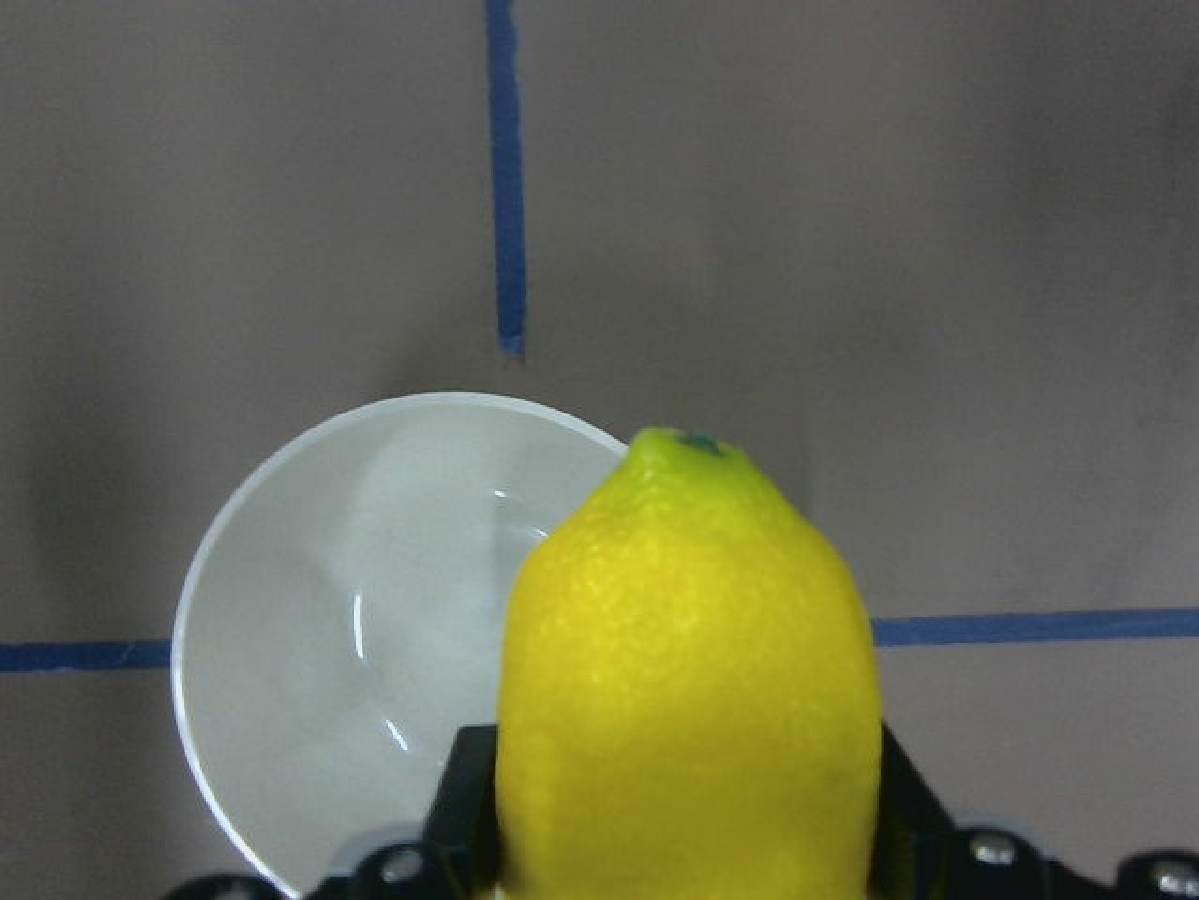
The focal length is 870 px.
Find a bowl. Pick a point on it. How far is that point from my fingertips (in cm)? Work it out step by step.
Where the fingertips would meet: pixel (667, 764), depth ≈ 16.0 cm
Bowl: pixel (340, 619), depth ≈ 28.0 cm
Ahead = object depth - fingertip depth = 28.0 - 16.0 = 12.0 cm
Right of the fingertips ≈ -9.6 cm
Down from the fingertips ≈ -0.3 cm
Straight-line distance = sqrt(ahead^2 + right^2 + down^2) = sqrt(12.0^2 + (-9.6)^2 + (-0.3)^2) = 15.4 cm
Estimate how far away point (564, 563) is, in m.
0.122
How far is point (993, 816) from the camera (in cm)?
30.2
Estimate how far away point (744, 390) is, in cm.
28.9
